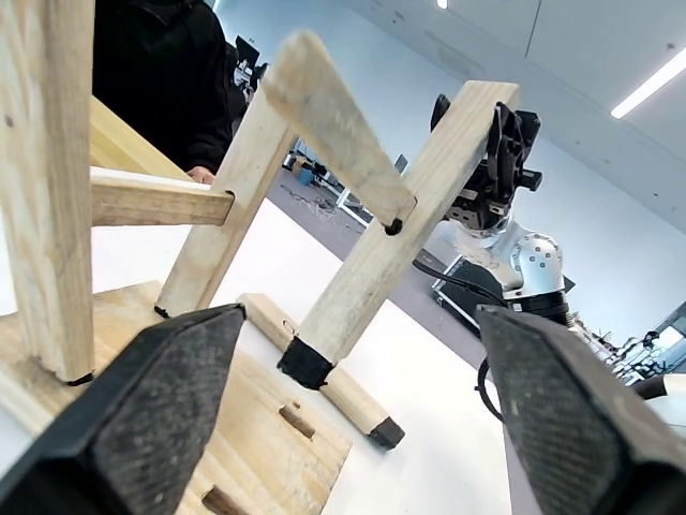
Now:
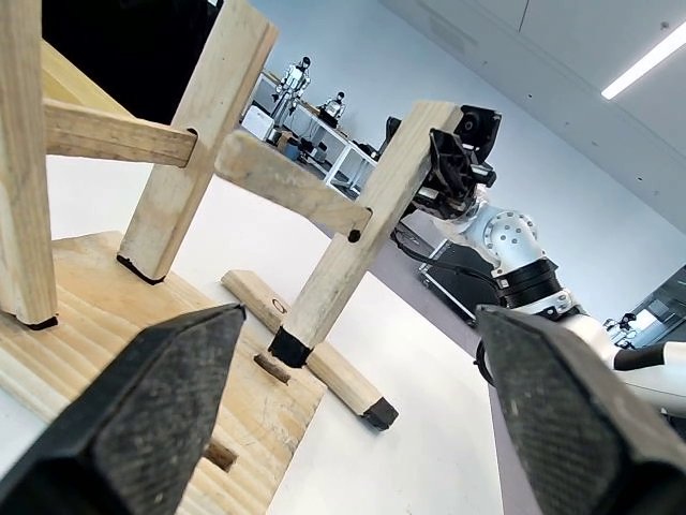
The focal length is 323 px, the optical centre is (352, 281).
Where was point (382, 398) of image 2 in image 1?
[388, 418]
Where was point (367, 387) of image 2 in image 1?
[374, 407]
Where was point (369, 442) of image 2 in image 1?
[376, 462]
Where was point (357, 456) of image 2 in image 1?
[364, 475]
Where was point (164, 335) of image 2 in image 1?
on the gripper
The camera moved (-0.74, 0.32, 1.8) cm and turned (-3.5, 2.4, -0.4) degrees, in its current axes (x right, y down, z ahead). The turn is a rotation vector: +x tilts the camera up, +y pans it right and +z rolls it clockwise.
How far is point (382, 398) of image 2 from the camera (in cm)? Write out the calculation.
In image 1: (388, 418)
Lens distortion: small
Corrected for the turn = (388, 418) rotated by (3.5, -2.4, 0.4) degrees = (373, 395)
Shift in x = 373 - 382 = -9 px, too small to triangulate
Estimated depth ~ 32.9 cm
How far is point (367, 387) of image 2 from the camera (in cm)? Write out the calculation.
In image 1: (374, 407)
Lens distortion: small
Corrected for the turn = (374, 407) rotated by (3.5, -2.4, 0.4) degrees = (359, 385)
Shift in x = 359 - 367 = -8 px, too small to triangulate
Estimated depth ~ 32.9 cm
